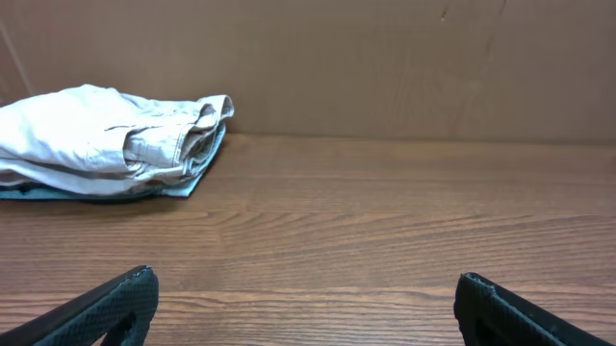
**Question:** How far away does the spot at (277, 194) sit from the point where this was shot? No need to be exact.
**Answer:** 44 centimetres

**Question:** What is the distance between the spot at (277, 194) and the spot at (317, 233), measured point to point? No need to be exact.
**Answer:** 9 centimetres

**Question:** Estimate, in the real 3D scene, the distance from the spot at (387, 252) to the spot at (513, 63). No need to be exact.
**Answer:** 46 centimetres

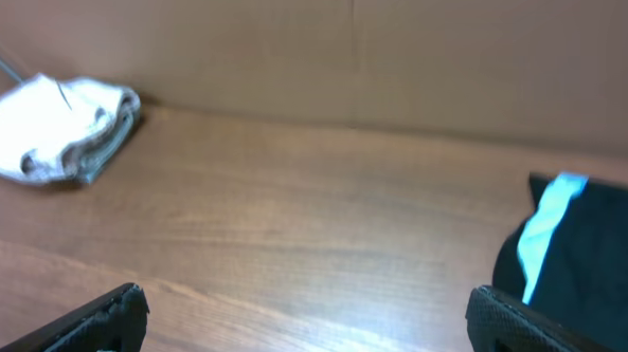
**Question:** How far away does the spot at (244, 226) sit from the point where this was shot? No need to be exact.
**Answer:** 58 centimetres

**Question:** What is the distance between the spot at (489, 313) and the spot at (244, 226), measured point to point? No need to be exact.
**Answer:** 52 centimetres

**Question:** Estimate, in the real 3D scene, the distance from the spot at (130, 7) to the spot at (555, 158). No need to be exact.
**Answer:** 77 centimetres

